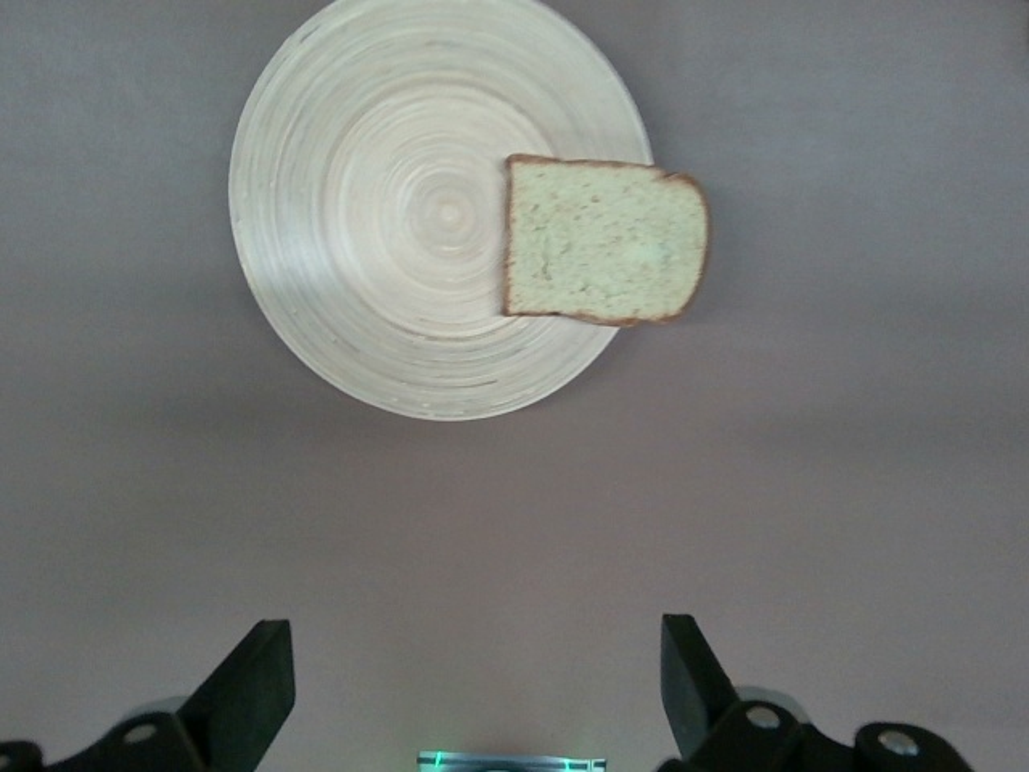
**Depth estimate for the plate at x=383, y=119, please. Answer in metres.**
0.448 m

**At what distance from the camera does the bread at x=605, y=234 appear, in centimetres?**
43.3 cm

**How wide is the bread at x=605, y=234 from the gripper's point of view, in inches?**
5.5 in

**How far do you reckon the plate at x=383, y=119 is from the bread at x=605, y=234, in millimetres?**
181 mm

